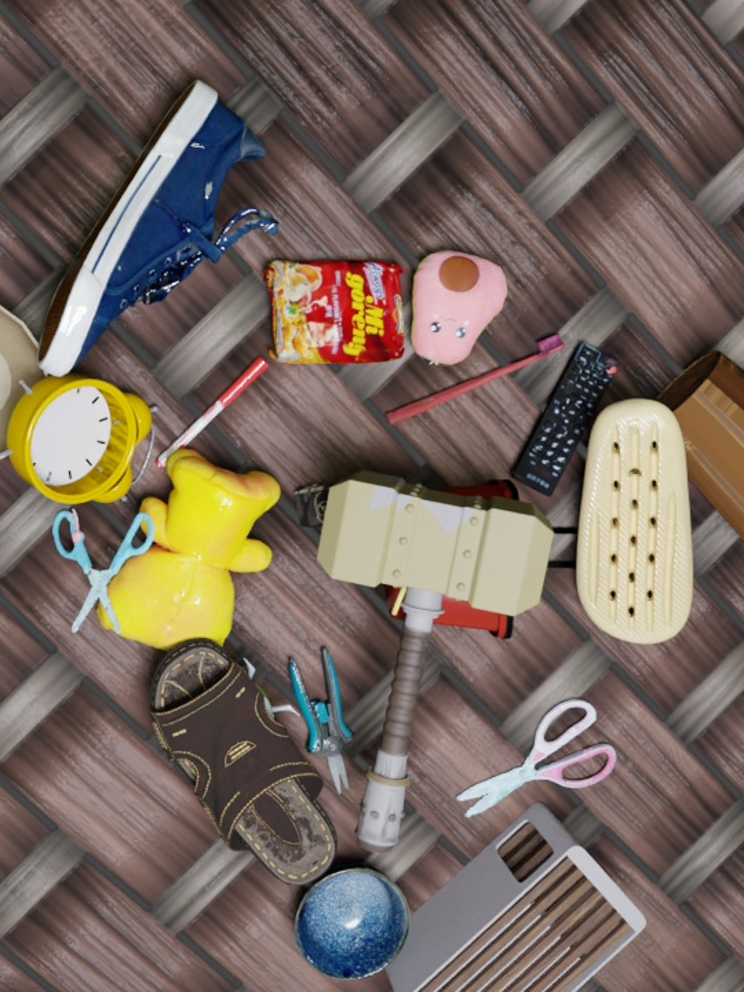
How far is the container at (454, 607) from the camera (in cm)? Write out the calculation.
Edge pixels: (487, 481), (397, 618)
Physical span across the view ~ 15.6 cm
Span in the image = sqrt((487 - 397)**2 + (618 - 481)**2) = 164 px
Focal length ~ 1260 px
Distance = focal length * physical span / span in the image = 1260 * 15.6 / 164 = 119.9 cm
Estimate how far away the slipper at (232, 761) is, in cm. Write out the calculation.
Edge pixels: (168, 650), (317, 879)
Physical span across the view ~ 25.2 cm
Span in the image = sqrt((317 - 168)**2 + (879 - 650)**2) = 273 px
Distance = focal length * physical span / span in the image = 1260 * 25.2 / 273 = 116.3 cm
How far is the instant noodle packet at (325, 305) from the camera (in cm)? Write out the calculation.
Edge pixels: (271, 311), (404, 311)
Physical span across the view ~ 12.5 cm
Span in the image = 404 - 271 = 133 px
Distance = focal length * physical span / span in the image = 1260 * 12.5 / 133 = 118.4 cm
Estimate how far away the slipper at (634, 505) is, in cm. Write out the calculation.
Edge pixels: (634, 399), (634, 644)
Physical span across the view ~ 24.0 cm
Span in the image = 644 - 399 = 245 px
Distance = focal length * physical span / span in the image = 1260 * 24.0 / 245 = 123.4 cm
